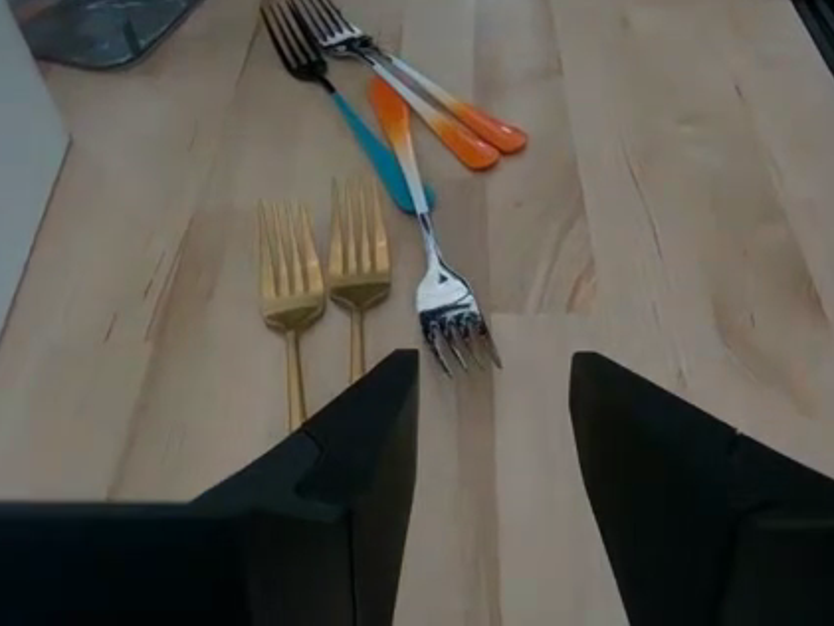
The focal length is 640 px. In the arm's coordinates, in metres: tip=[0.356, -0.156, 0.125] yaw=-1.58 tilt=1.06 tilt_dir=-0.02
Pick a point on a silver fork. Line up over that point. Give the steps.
Silver fork: at (452, 319)
Going straight down, the gripper lands at: (476, 591)
Gap right in the image: about -0.006 m
Gap up in the image: about 0.102 m
Image right, in the arm's axes = (cos(yaw), sin(yaw)) = (cos(-1.58), sin(-1.58)) = (-0.009, -1.000)
Image up, in the arm's axes = (-sin(yaw), cos(yaw)) = (1.000, -0.009)
Move = gap right * image right + gap up * image up = -0.006 * (-0.009, -1.000) + 0.102 * (1.000, -0.009) = (0.102, 0.005) m
Goal = tip + move = (0.356, -0.156) + (0.102, 0.005) = (0.458, -0.151) m
Length of the move = sqrt(0.102^2 + 0.005^2) = 0.102 m
Lined up to begin with (within 0.02 m)? 0.102 >= 0.02, so no
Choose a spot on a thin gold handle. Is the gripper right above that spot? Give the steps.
Thin gold handle: at (294, 337)
Going straight down, the gripper lands at: (476, 591)
Gap right in the image: about -0.071 m
Gap up in the image: about 0.095 m
Image right, in the arm's axes = (cos(yaw), sin(yaw)) = (cos(-1.58), sin(-1.58)) = (-0.009, -1.000)
Image up, in the arm's axes = (-sin(yaw), cos(yaw)) = (1.000, -0.009)
Move = gap right * image right + gap up * image up = -0.071 * (-0.009, -1.000) + 0.095 * (1.000, -0.009) = (0.096, 0.070) m
Goal = tip + move = (0.356, -0.156) + (0.096, 0.070) = (0.452, -0.086) m
Length of the move = sqrt(0.096^2 + 0.070^2) = 0.119 m
Lined up (within 0.02 m)? 0.119 >= 0.02, so no
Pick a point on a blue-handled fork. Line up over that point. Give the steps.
Blue-handled fork: at (294, 40)
Going straight down, the gripper lands at: (476, 591)
Gap right in the image: about -0.100 m
Gap up in the image: about 0.298 m
Image right, in the arm's axes = (cos(yaw), sin(yaw)) = (cos(-1.58), sin(-1.58)) = (-0.009, -1.000)
Image up, in the arm's axes = (-sin(yaw), cos(yaw)) = (1.000, -0.009)
Move = gap right * image right + gap up * image up = -0.100 * (-0.009, -1.000) + 0.298 * (1.000, -0.009) = (0.299, 0.097) m
Goal = tip + move = (0.356, -0.156) + (0.299, 0.097) = (0.655, -0.059) m
Length of the move = sqrt(0.299^2 + 0.097^2) = 0.314 m
Lined up to begin with (within 0.02 m)? 0.314 >= 0.02, so no
